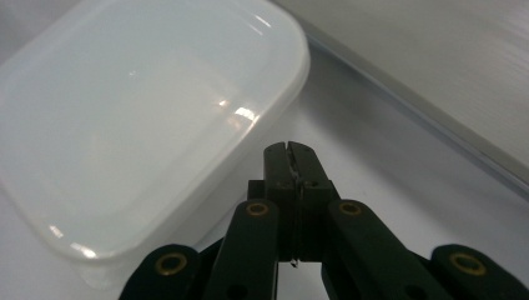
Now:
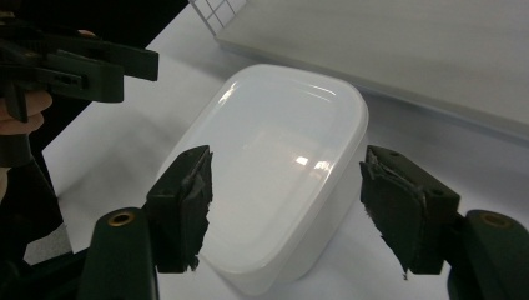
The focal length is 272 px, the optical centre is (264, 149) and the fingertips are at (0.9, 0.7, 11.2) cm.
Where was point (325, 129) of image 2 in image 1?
[251, 72]
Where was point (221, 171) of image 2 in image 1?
[86, 100]
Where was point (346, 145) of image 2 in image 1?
[275, 99]
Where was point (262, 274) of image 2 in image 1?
[121, 261]
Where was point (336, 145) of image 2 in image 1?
[261, 98]
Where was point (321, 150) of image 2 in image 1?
[241, 100]
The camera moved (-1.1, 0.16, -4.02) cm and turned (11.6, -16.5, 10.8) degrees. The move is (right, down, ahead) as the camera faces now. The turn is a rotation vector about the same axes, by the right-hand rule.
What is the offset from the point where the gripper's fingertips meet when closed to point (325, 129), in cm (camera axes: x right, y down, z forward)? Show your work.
In image 1: (251, 72)
Lens distortion: small
With the camera's turn undone = (251, 72) rotated by (-11.6, 16.5, -10.8) degrees = (320, 124)
Parallax in x = 320 - 325 = -5 px, too small to triangulate
Depth by eye ~ 14.7 cm
Right of the camera = (x - centre x) * depth / focal length = (325 - 264) * 14.7 / 272 = 3.3 cm
Down from the camera = (y - centre y) * depth / focal length = (129 - 149) * 14.7 / 272 = -1.1 cm
From the fingertips = (right, down, depth) - fingertips = (3.3, -1.1, 14.7) - (0.9, 0.7, 11.2) = (2.4, -1.8, 3.5) cm
If I closed now, would that point be between the fingertips? no
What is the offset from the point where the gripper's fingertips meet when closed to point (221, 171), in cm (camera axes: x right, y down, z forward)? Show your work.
In image 1: (86, 100)
Lens distortion: small
With the camera's turn undone = (86, 100) rotated by (-11.6, 16.5, -10.8) degrees = (182, 181)
Parallax in x = 182 - 221 = -39 px
Pixels from centre = 182 - 264 = -82 px
Depth = (focal length * move right - pixels from centre * move ahead) / parallax = (272 * (-1.1) - (-82) * (-4.02)) / (-39) = (-299.2 - 329.64) / (-39) = -628.84 / (-39) = 16.1 cm
Right of the camera = (x - centre x) * depth / focal length = (221 - 264) * 16.1 / 272 = -2.5 cm
Down from the camera = (y - centre y) * depth / focal length = (171 - 149) * 16.1 / 272 = 1.3 cm
From the fingertips = (right, down, depth) - fingertips = (-2.5, 1.3, 16.1) - (0.9, 0.7, 11.2) = (-3.4, 0.6, 4.9) cm
If I closed now, would that point be between the fingertips? no
